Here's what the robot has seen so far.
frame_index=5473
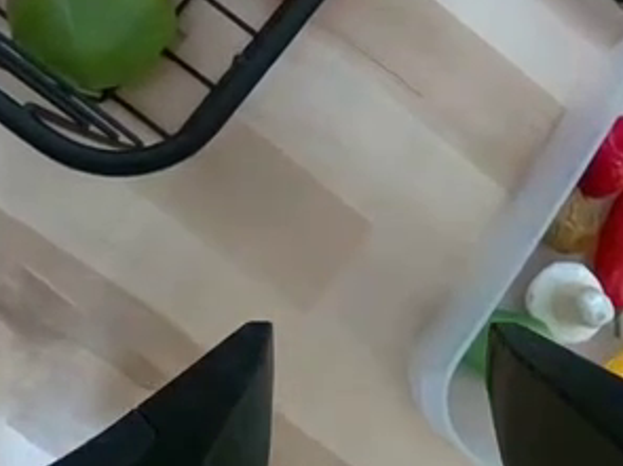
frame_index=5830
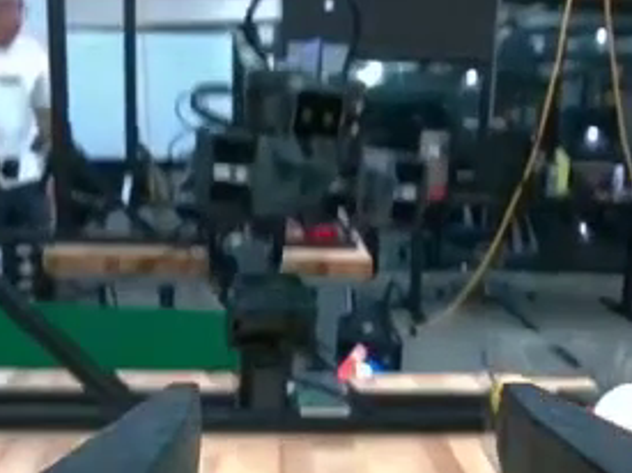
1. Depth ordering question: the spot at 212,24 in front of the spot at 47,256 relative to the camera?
no
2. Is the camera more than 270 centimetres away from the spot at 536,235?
yes
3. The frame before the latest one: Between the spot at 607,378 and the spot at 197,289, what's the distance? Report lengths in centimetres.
17.9
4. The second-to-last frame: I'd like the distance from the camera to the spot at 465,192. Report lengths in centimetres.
26.5
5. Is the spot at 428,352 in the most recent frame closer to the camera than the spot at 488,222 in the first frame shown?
no
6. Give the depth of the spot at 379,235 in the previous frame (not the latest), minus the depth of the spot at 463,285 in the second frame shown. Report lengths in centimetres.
-424.6
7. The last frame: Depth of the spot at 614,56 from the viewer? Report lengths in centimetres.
478.2
